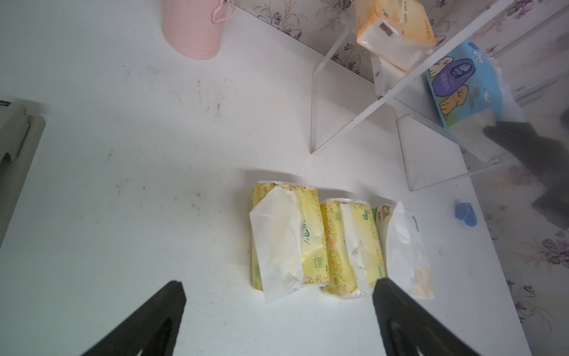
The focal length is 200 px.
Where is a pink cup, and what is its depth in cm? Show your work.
Pixel: (192, 19)
Opposite edges: (162, 29), (222, 29)
Span in pixels = 222 - 162 = 60 px
True span ≈ 9.2 cm
Depth = focal length × true span / span in pixels = 200 × 9.2 / 60 = 30.7 cm
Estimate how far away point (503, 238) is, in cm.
61.9
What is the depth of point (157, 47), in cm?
31.2
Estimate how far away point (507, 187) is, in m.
0.637
